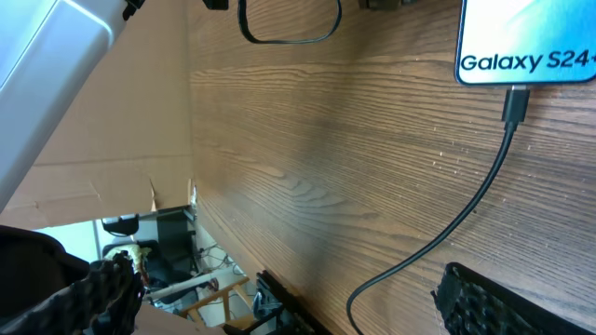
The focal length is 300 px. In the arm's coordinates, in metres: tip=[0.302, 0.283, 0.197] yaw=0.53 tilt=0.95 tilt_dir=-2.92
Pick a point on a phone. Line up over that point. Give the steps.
Phone: at (526, 40)
Spot straight below the gripper: (523, 185)
Offset right in the image: about 0.000 m
Offset up in the image: about 0.094 m
Image right, in the arm's axes = (cos(yaw), sin(yaw)) = (cos(0.53), sin(0.53)) = (0.863, 0.506)
Image up, in the arm's axes = (-sin(yaw), cos(yaw)) = (-0.506, 0.863)
Move = offset right * image right + offset up * image up = 0.000 * (0.863, 0.506) + 0.094 * (-0.506, 0.863) = (-0.048, 0.081) m
Target = tip + move = (0.302, 0.283) + (-0.048, 0.081) = (0.254, 0.364) m
Distance to move = sqrt((-0.048)^2 + 0.081^2) = 0.094 m
Already lined up (within 0.02 m)? 0.094 >= 0.02, so no
